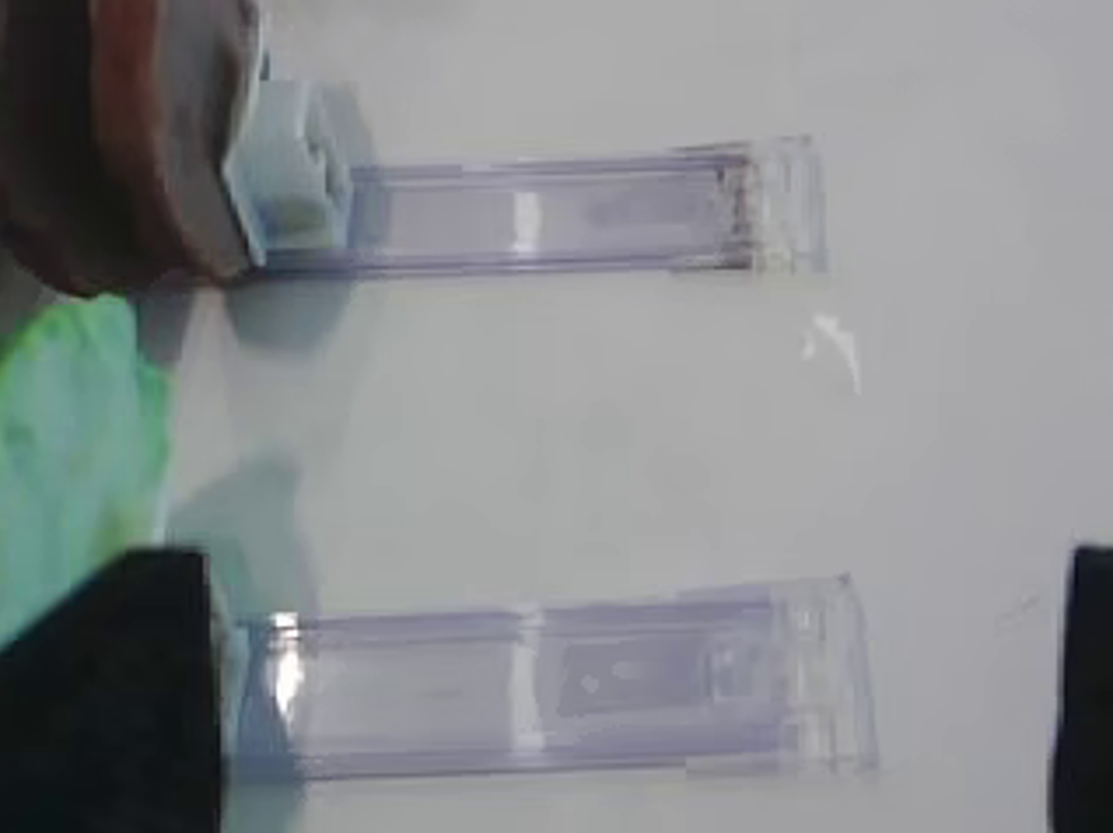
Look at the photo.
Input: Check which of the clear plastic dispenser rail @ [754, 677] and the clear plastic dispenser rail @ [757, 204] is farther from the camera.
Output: clear plastic dispenser rail @ [757, 204]
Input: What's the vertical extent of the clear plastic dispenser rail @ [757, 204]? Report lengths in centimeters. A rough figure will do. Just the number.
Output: 4
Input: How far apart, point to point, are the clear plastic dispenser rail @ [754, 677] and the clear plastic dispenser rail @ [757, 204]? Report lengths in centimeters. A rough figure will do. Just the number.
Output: 13
